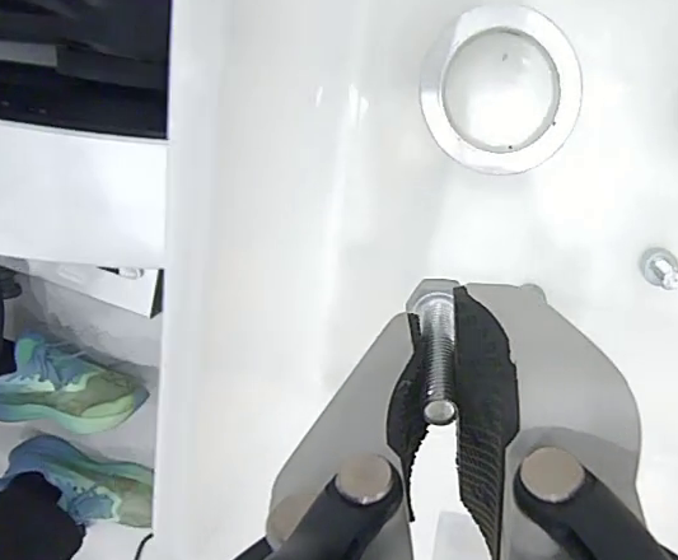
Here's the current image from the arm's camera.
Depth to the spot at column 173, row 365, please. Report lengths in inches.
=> 5.8 in.
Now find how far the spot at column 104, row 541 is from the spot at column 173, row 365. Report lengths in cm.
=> 127.4 cm.
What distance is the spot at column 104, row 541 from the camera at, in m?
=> 1.255 m.
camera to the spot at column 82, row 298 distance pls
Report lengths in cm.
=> 102.1 cm.
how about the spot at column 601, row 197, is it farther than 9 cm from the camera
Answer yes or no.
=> Yes.
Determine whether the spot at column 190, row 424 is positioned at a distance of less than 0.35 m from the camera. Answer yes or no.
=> Yes.
